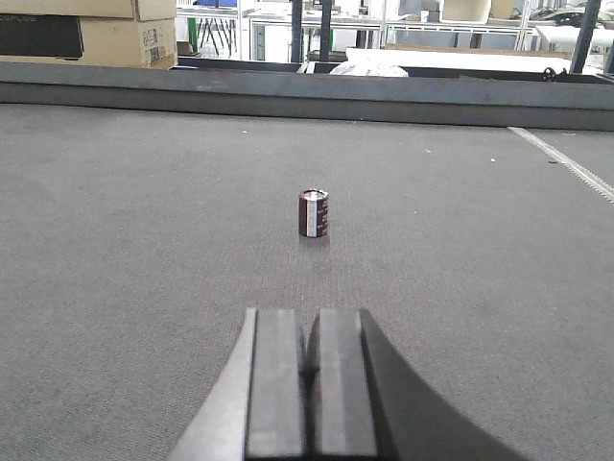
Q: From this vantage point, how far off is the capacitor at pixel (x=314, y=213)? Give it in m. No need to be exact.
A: 0.47m
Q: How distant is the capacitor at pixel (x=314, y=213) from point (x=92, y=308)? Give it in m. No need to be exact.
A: 0.22m
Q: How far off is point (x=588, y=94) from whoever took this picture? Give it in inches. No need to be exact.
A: 34in
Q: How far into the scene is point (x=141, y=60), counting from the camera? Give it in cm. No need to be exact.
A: 93cm
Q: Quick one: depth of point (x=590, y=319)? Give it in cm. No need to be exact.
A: 38cm
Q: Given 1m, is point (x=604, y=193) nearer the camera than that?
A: yes
